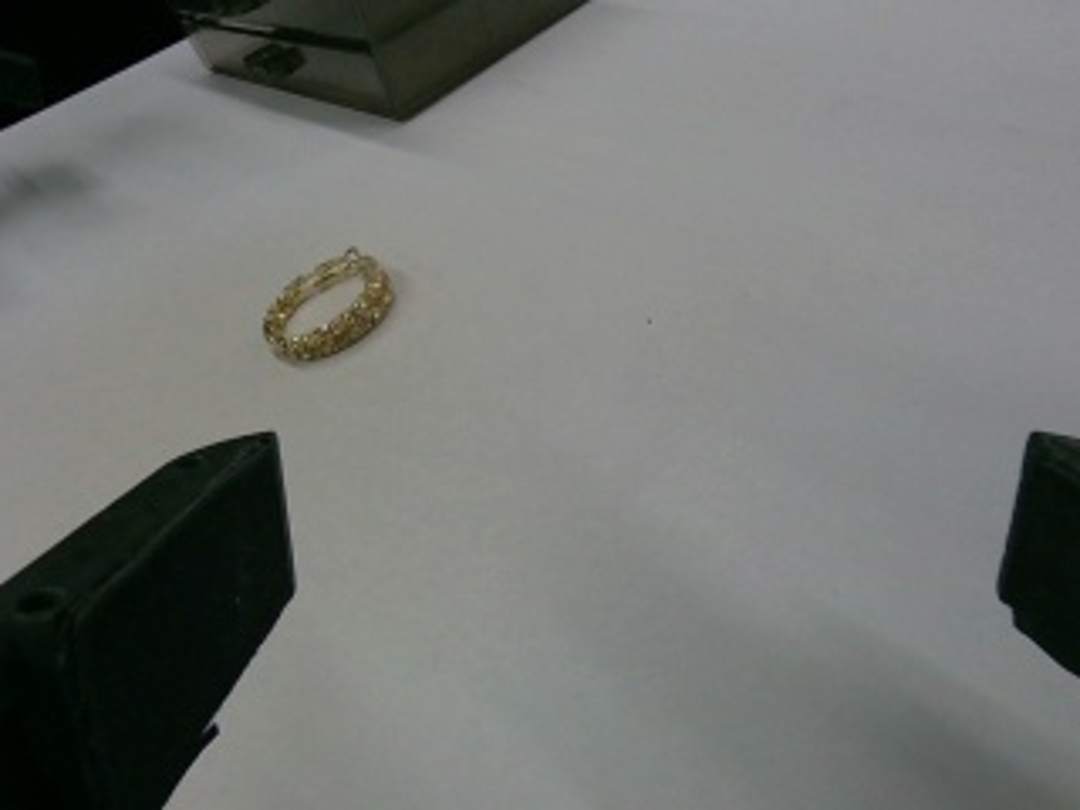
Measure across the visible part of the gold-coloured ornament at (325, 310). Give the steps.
Actual size ≈ 4.3 cm
Endpoints: (270, 345), (385, 273)
Apparent size = √((385 - 270)² + (345 - 273)²) = 136 px
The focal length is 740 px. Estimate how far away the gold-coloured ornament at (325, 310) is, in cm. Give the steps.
Depth = focal length · actual size / apparent size = 740 · 4.3 / 136 = 23.4 cm
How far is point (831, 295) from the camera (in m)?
0.192
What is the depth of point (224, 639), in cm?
7.5
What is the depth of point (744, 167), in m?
0.245
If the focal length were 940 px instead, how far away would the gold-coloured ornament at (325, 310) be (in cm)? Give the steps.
Depth = focal length · actual size / apparent size = 940 · 4.3 / 136 = 29.7 cm
